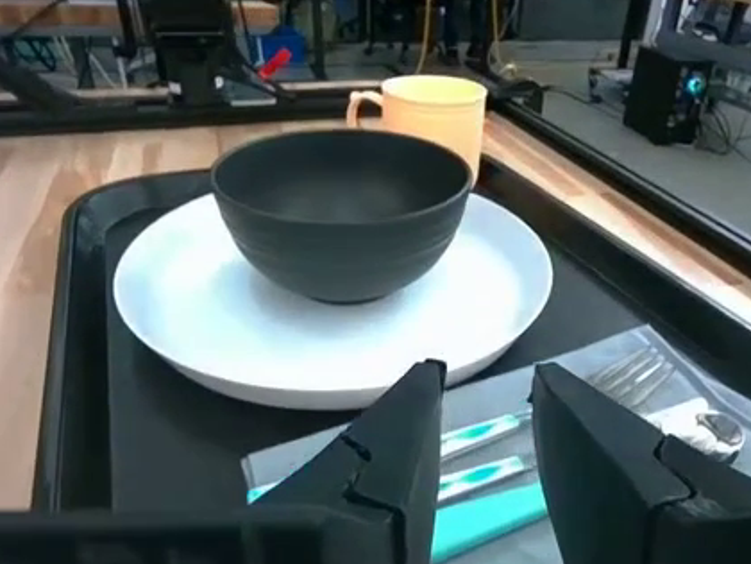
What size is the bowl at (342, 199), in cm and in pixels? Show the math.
Actual size ≈ 12.6 cm
Edges: (222, 216), (462, 216)
Apparent size = 462 − 222 = 240 px
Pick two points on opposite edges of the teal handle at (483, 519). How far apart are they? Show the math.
Actual size ≈ 1.6 cm
Edges: (476, 500), (492, 540)
Apparent size = √((492 − 476)² + (540 − 500)²) = 43 px
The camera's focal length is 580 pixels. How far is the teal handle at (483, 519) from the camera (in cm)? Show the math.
Distance from the camera = focal length × actual size ÷ apparent size = 580 × 1.6 ÷ 43 = 21.6 cm
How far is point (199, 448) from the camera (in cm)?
25.8
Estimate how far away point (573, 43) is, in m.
4.929
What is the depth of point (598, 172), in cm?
58.3
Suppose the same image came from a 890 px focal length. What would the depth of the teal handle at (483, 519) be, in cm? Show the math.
Distance from the camera = focal length × actual size ÷ apparent size = 890 × 1.6 ÷ 43 = 33.1 cm
